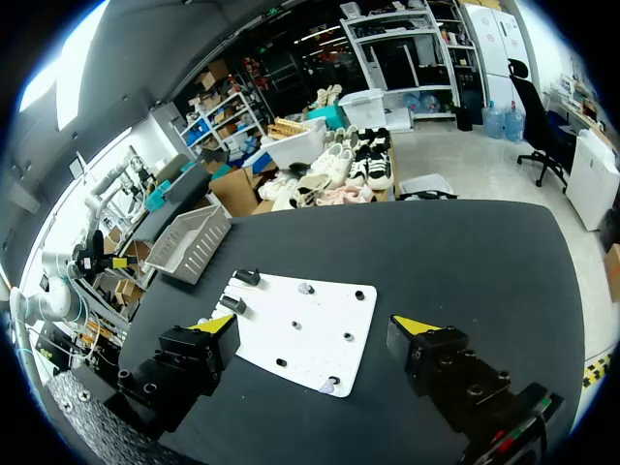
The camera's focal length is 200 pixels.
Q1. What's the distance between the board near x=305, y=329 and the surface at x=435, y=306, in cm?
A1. Roughly 18.3 cm.

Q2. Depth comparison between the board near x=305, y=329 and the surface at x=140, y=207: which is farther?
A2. The more distant is the surface at x=140, y=207.

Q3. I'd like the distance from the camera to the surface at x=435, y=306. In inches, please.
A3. About 8.9 in from the camera.

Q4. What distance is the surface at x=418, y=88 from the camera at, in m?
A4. Approximately 1.800 m.

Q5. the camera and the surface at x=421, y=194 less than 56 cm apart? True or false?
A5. false

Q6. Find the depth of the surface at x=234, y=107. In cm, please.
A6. It's roughly 291.7 cm from the lens.

